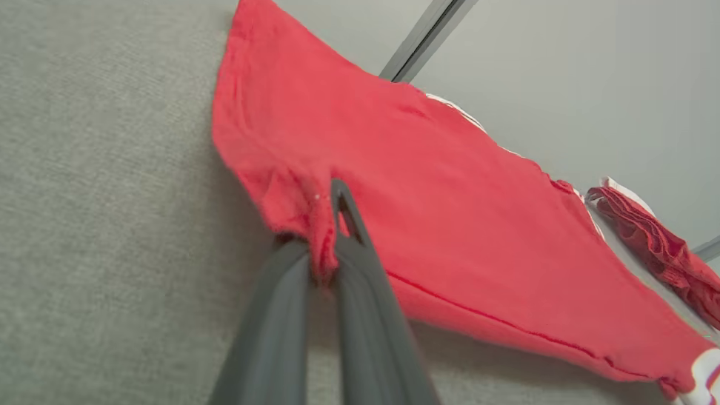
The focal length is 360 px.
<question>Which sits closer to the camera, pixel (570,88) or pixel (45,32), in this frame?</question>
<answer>pixel (45,32)</answer>
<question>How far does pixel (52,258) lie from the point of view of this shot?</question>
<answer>11.4 centimetres</answer>
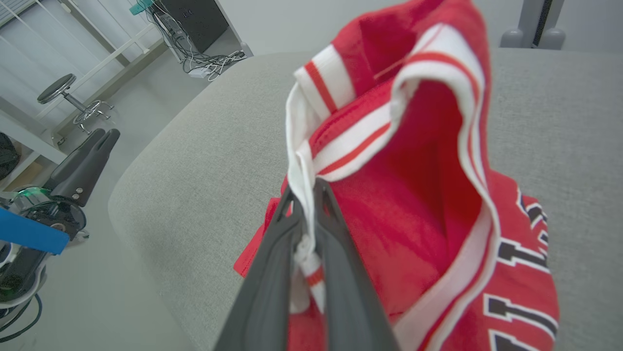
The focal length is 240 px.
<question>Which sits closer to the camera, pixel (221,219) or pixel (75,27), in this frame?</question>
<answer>pixel (221,219)</answer>
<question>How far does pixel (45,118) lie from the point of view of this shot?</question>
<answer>215.4 centimetres</answer>
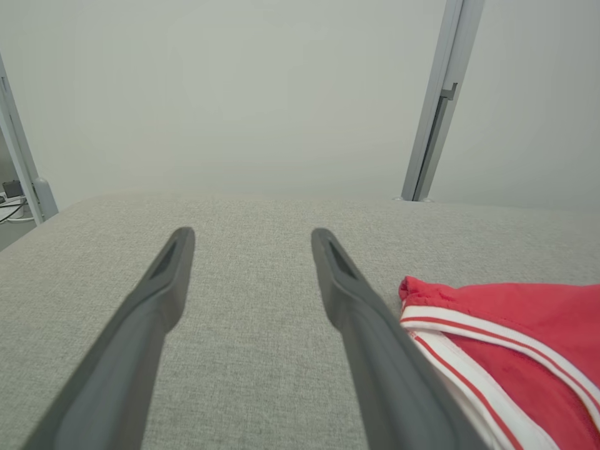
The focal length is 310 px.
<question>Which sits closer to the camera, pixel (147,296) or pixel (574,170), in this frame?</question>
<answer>pixel (147,296)</answer>
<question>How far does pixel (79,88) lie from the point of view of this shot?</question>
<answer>68.8 centimetres</answer>
